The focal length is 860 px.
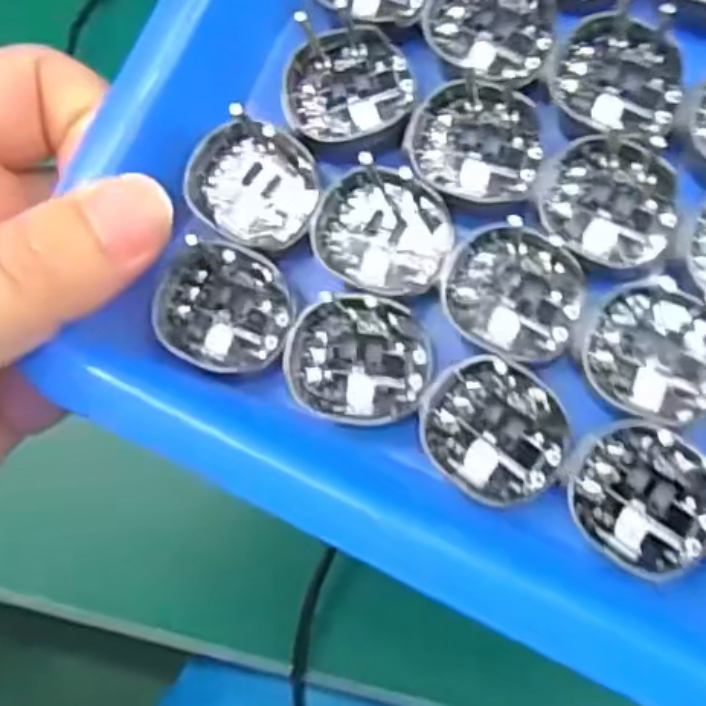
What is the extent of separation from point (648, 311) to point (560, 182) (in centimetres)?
3.2

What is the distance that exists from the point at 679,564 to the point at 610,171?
77mm

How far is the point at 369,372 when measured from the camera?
0.174 meters

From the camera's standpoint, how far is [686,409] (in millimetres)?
159

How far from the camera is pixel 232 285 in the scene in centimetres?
18.3

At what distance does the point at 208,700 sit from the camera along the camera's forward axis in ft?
1.525

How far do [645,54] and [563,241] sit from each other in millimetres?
44

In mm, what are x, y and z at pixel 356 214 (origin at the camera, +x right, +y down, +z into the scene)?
(1, -29, 180)

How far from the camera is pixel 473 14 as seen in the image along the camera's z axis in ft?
0.590

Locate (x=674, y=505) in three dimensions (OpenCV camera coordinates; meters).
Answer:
(0.060, 0.028, 0.157)

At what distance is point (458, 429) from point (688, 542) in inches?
1.86

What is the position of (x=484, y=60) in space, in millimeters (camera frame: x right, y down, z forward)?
(28, -63, 178)

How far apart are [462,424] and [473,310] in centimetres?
2.3

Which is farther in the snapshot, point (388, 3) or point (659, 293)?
point (388, 3)

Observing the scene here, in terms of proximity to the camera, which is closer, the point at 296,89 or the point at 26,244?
the point at 26,244

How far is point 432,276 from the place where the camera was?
0.174 meters

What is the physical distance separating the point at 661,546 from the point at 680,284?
0.163 ft

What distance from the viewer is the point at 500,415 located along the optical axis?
0.167 meters

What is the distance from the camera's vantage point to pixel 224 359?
0.595ft

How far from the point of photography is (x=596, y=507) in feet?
0.526
